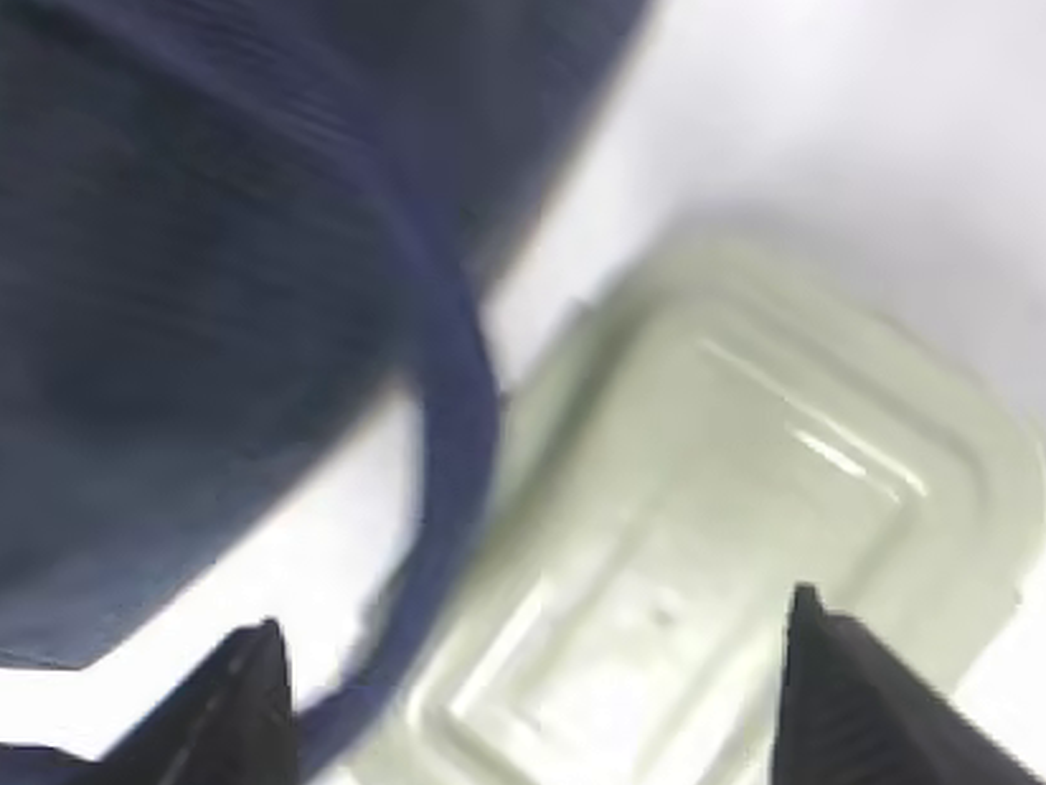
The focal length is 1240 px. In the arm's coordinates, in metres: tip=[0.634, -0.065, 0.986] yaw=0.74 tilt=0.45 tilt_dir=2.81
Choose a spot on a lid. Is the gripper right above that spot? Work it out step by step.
Lid: at (719, 613)
Going straight down, the gripper lands at: (669, 543)
Offset right in the image: about 0.011 m
Offset up in the image: about -0.014 m
Image right, in the arm's axes = (cos(yaw), sin(yaw)) = (cos(0.74), sin(0.74)) = (0.738, 0.674)
Image up, in the arm's axes = (-sin(yaw), cos(yaw)) = (-0.674, 0.738)
Move = offset right * image right + offset up * image up = 0.011 * (0.738, 0.674) + (-0.014) * (-0.674, 0.738) = (0.018, -0.003) m
New position = tip + move = (0.634, -0.065) + (0.018, -0.003) = (0.652, -0.068) m
Length of the move = sqrt(0.018^2 + (-0.003)^2) = 0.018 m
Lined up (within 0.02 m)? 0.018 < 0.02, so yes
